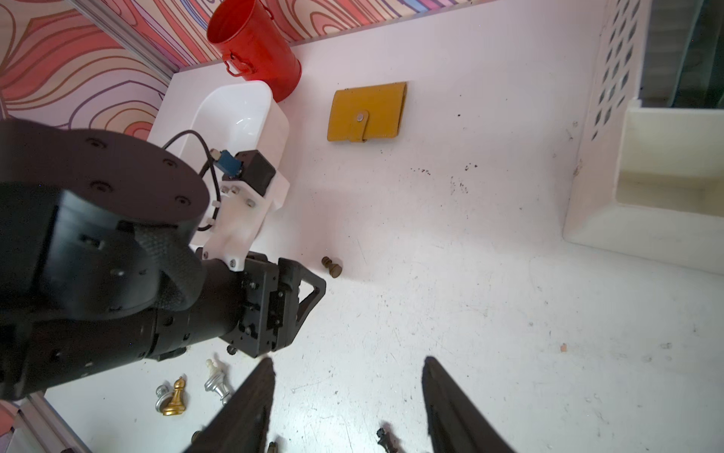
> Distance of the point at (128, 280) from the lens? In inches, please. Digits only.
4.6
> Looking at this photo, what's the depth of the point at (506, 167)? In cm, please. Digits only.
27.4
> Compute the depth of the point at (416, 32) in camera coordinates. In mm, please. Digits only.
375
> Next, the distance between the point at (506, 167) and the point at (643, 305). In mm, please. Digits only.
153
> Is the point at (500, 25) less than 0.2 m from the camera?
no
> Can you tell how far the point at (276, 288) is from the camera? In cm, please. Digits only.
20.3
